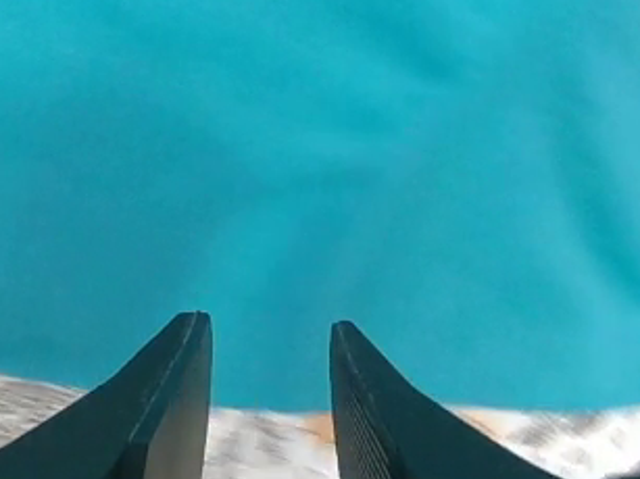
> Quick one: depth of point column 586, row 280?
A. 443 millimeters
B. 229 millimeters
B. 229 millimeters
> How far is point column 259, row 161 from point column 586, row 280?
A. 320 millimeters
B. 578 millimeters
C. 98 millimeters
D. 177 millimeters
C. 98 millimeters
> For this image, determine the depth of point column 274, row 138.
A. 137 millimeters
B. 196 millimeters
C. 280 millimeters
B. 196 millimeters
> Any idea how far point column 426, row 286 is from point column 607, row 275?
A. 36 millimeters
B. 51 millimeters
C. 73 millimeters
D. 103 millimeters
B. 51 millimeters
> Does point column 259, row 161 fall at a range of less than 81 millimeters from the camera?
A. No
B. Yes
A. No
